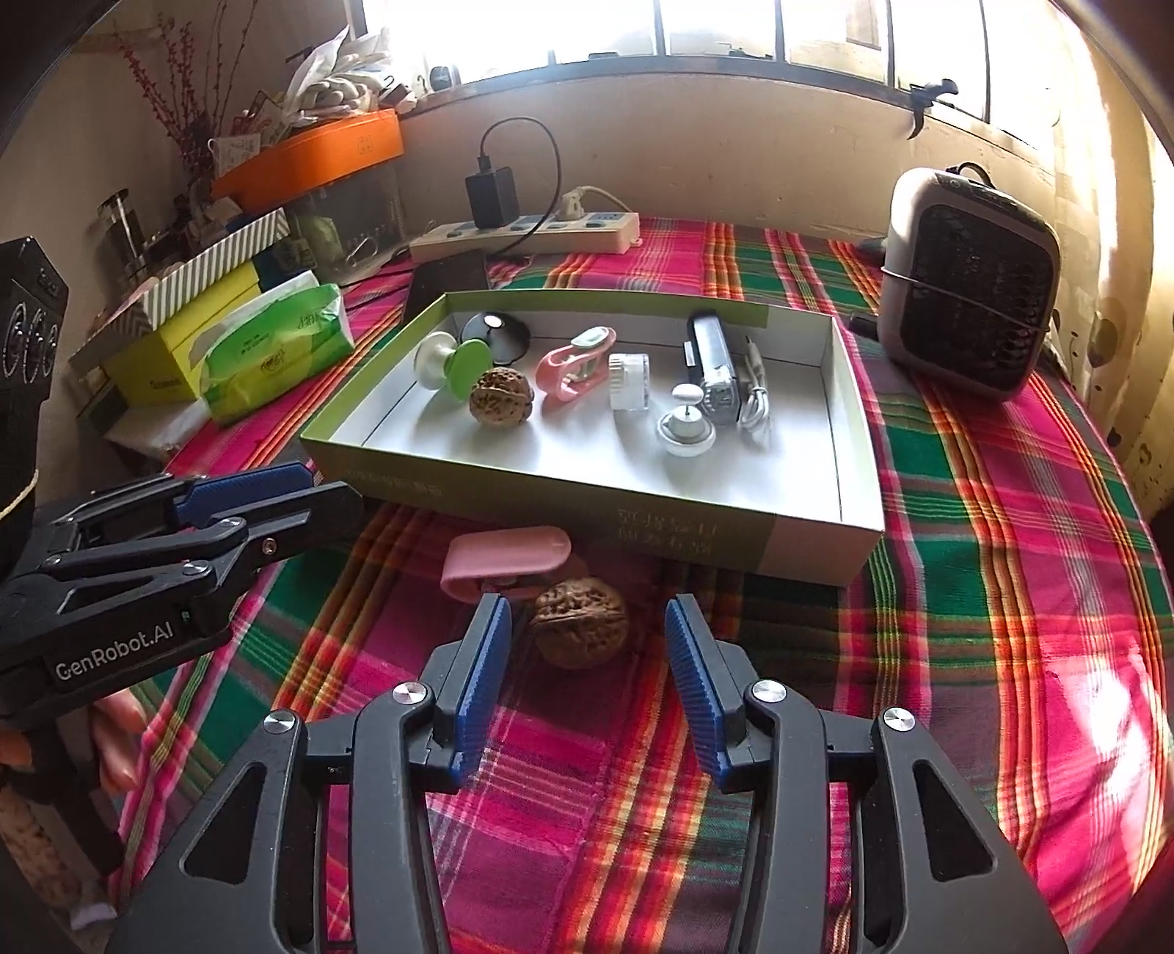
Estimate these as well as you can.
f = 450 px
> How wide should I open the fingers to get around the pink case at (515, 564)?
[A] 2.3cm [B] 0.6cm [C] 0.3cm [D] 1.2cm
A
